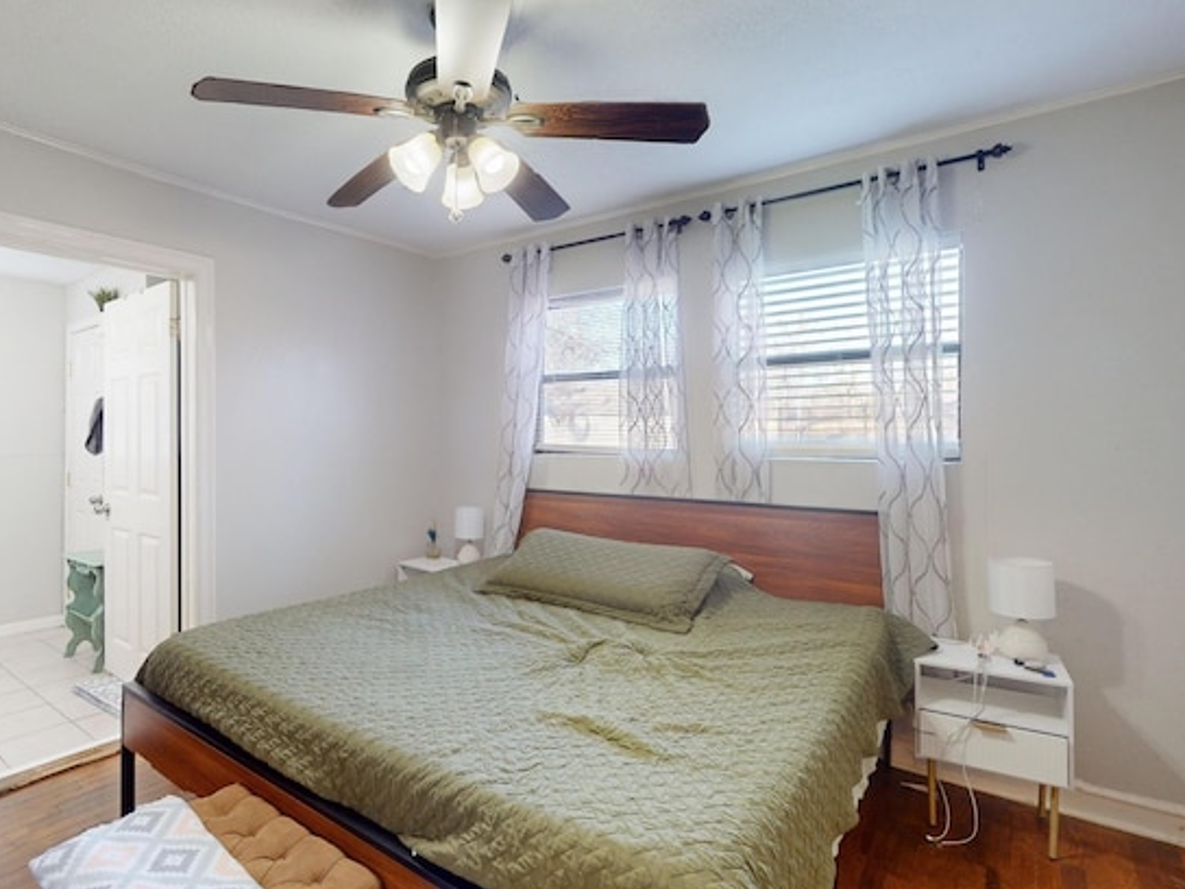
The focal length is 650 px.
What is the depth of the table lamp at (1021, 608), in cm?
214.5
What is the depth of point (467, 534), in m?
3.790
